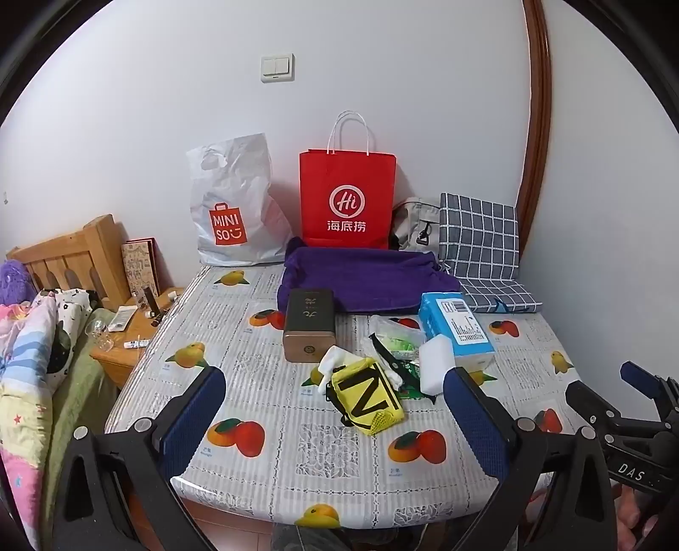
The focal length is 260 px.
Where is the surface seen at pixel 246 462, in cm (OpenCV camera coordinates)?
(-11.4, 21.5, 26.9)

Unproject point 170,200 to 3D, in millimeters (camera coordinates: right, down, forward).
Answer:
(-536, -306, 686)

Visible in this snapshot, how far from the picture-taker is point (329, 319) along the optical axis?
1.338 feet

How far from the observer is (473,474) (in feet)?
0.83

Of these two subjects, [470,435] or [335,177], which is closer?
[470,435]

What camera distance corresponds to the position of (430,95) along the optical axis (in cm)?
53.2

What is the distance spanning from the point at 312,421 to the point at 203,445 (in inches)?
6.26

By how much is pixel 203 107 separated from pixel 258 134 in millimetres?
312

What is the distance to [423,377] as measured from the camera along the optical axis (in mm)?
355

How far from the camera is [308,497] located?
0.24 m

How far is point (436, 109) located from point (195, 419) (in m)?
0.81

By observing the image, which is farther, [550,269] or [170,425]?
[550,269]

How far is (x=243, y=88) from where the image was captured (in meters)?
0.51

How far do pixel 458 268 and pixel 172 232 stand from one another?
0.89 meters

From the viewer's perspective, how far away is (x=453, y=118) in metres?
0.57

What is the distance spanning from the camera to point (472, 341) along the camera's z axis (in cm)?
38.0

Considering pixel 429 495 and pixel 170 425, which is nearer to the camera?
pixel 170 425
